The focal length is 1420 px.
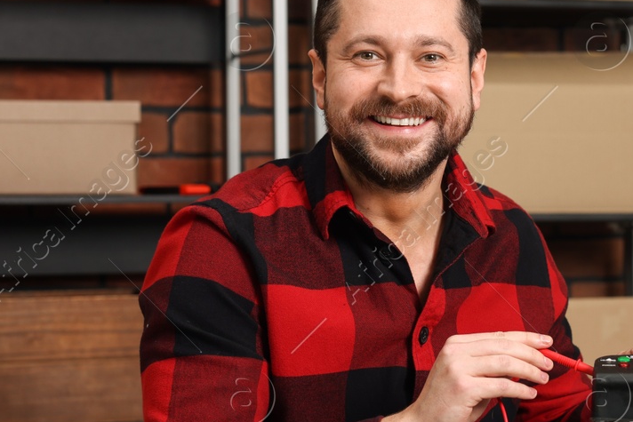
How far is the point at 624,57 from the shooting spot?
115 inches

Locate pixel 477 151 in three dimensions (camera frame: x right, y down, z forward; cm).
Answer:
(32, -12, 276)

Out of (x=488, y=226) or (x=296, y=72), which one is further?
(x=296, y=72)

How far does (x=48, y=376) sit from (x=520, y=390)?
1425 mm

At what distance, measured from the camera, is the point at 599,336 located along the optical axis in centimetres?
278

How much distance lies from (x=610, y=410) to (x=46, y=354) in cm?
148

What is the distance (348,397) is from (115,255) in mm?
1333

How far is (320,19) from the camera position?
5.67 feet

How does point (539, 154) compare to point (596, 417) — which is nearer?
point (596, 417)

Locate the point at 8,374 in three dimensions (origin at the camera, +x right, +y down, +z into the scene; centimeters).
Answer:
(-54, 29, 253)

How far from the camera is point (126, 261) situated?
2.87 m

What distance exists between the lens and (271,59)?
2862mm

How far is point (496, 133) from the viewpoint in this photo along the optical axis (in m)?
2.77

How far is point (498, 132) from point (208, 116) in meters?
0.63

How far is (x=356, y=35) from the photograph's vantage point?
1.67m

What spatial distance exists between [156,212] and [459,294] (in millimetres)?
1329

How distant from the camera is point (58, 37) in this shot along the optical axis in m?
2.82

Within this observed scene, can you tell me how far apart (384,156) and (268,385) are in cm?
30

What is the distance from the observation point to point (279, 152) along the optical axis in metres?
2.70

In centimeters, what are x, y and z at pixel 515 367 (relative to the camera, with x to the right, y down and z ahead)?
(18, 14, 130)

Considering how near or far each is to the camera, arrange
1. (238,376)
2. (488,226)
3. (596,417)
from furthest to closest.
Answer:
(488,226)
(238,376)
(596,417)

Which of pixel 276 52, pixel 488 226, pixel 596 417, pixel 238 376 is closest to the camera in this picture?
pixel 596 417

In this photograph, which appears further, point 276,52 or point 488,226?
point 276,52
